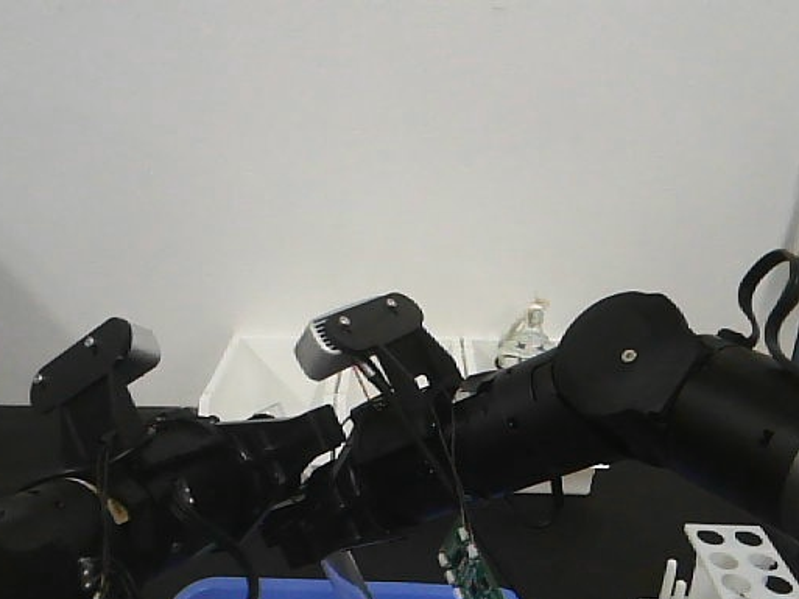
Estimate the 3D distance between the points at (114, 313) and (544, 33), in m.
0.66
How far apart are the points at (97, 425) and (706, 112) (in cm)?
84.3
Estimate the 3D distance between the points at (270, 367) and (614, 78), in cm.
57.6
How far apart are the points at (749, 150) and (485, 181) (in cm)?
32.8
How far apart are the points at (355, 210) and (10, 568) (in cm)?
77.8
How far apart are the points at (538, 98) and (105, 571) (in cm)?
80.4
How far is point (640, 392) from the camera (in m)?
0.29
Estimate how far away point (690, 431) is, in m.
0.28
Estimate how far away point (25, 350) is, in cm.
107.5
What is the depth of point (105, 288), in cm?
103.5
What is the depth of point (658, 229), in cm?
99.0
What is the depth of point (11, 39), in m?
0.91
